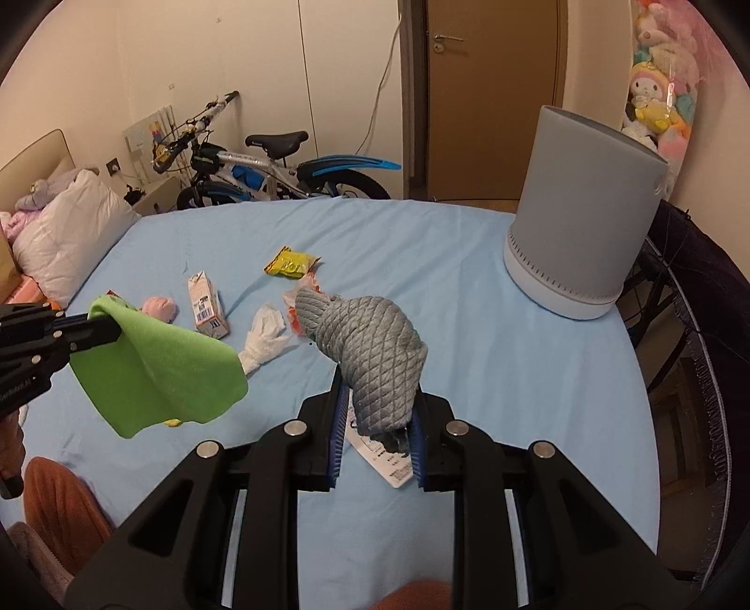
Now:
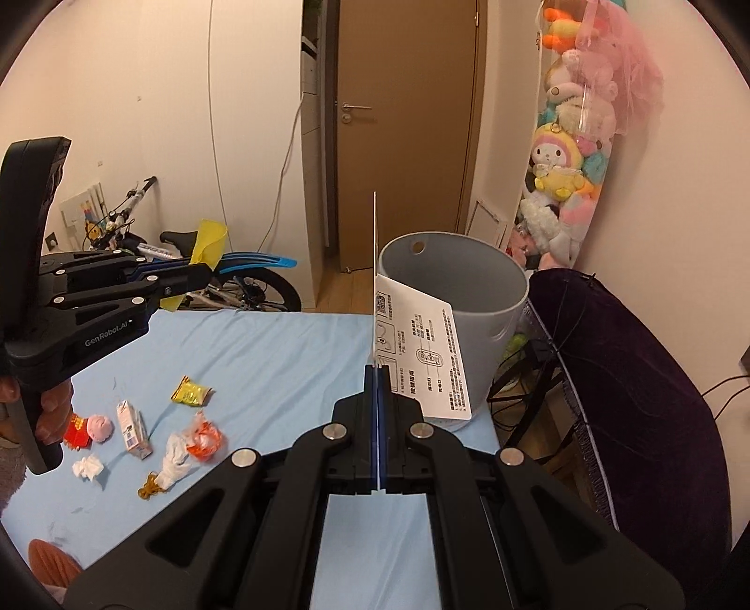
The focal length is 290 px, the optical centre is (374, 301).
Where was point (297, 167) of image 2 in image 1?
[396, 82]
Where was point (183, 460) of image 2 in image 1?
[278, 334]
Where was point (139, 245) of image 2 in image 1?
[219, 153]
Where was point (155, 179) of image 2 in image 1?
[237, 94]
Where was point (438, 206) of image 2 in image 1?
[526, 145]
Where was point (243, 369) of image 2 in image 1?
[358, 241]
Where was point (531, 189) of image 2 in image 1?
[632, 118]
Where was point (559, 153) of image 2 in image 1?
[656, 88]
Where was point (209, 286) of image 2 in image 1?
[298, 191]
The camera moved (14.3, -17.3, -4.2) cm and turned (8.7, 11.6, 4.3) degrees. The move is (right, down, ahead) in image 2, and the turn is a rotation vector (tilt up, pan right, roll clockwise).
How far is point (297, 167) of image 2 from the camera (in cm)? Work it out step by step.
Same point in image 1: (396, 82)
Lens distortion: too large to triangulate
Depth by eye ≈ 105.6 cm
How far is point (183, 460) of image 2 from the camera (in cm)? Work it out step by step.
Same point in image 1: (278, 334)
Lens distortion: too large to triangulate
Depth by eye ≈ 38.8 cm
